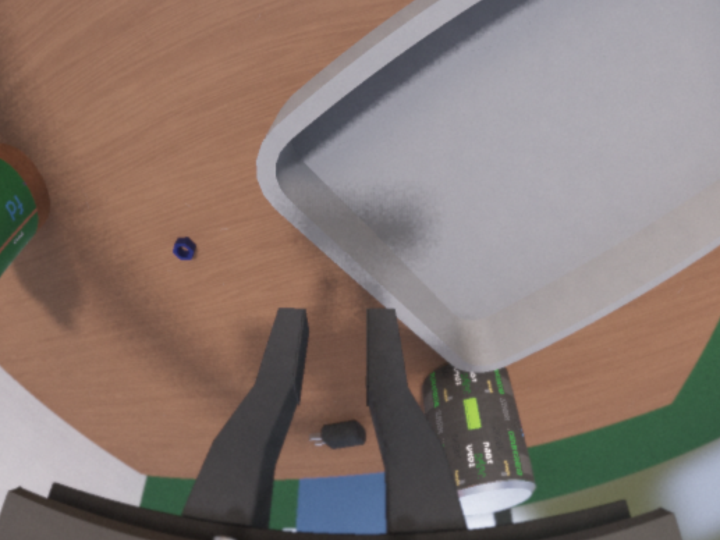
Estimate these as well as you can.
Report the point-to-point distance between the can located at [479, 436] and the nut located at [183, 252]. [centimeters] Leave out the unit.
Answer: 22.6
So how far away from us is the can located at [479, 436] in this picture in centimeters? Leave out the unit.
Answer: 24.8
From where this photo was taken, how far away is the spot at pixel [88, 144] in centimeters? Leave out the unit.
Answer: 18.3
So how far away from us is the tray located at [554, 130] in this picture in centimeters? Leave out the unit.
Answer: 17.8
